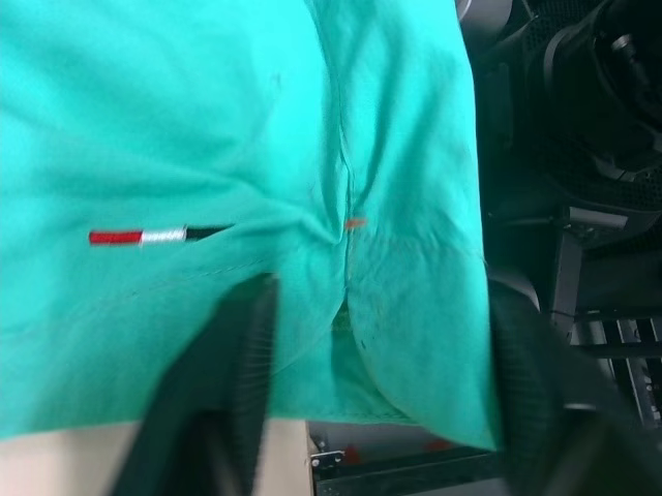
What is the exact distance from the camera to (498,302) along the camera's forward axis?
0.081 m

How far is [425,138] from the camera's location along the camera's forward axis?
9.9cm

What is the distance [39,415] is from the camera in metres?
0.089

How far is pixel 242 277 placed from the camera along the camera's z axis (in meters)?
0.101

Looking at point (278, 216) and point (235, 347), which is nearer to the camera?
point (235, 347)

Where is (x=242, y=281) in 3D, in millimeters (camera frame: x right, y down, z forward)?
(-22, 8, 101)

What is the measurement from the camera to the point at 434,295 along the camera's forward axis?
0.285 feet

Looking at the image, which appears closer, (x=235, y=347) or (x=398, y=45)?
(x=235, y=347)

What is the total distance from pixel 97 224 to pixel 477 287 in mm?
89

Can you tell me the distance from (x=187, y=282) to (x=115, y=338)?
20 mm

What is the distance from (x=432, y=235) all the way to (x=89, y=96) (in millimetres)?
90

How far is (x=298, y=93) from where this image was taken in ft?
0.357

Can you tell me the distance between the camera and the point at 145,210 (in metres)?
0.100

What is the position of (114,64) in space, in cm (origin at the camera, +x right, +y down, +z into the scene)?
(-5.5, -4.7, 10.1)

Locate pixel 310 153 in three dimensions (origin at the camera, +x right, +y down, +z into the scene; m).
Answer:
(-0.006, -0.026, 0.108)

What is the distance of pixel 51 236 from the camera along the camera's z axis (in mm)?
96

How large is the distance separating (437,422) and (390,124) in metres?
0.070

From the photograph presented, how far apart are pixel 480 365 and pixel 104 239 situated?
0.293ft

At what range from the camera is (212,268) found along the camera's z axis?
10.0 centimetres

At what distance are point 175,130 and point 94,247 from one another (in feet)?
0.115

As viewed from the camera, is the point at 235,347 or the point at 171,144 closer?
the point at 235,347
